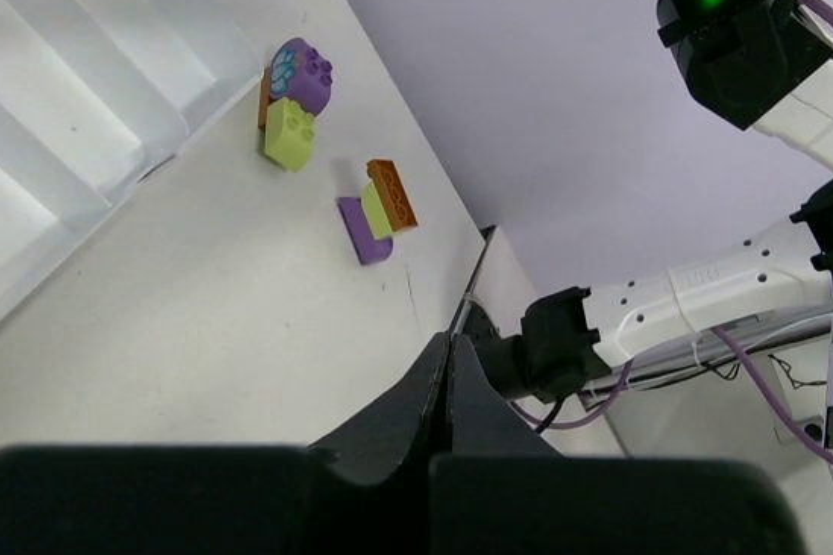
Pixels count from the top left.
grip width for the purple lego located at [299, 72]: 0.052 m
